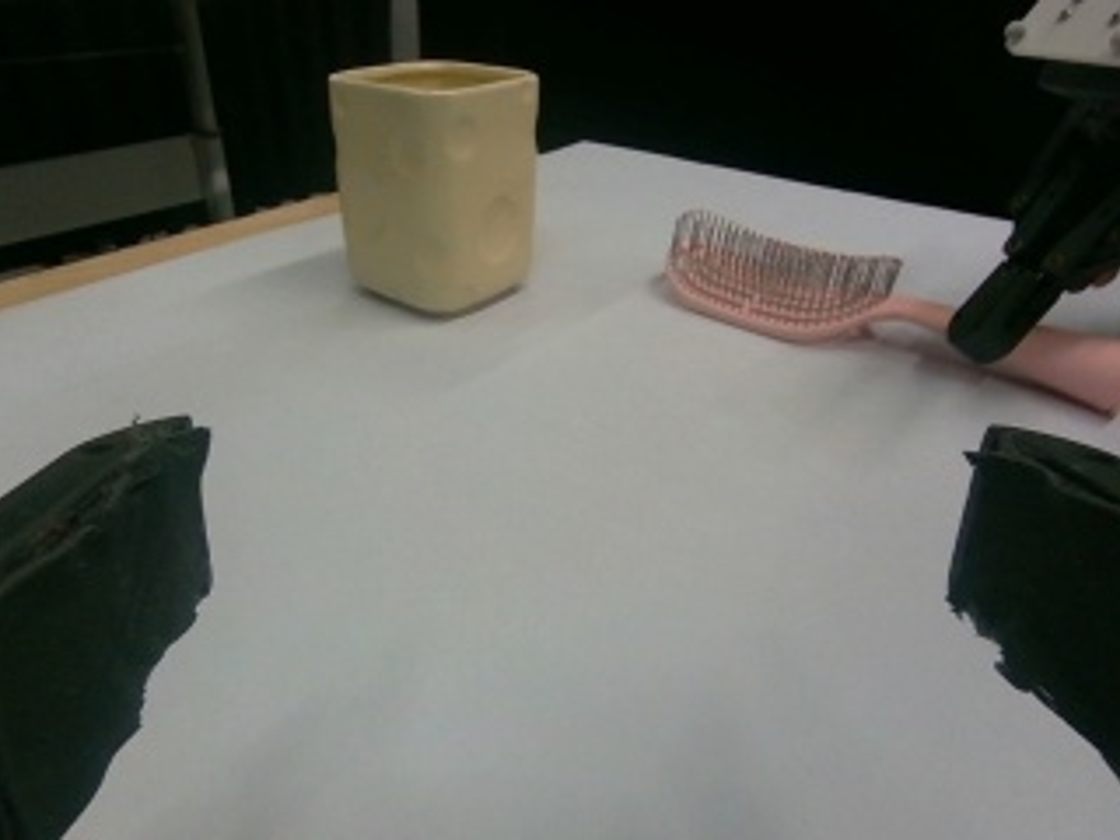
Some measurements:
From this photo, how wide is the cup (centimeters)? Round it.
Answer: about 10 cm
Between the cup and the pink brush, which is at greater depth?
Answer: the pink brush
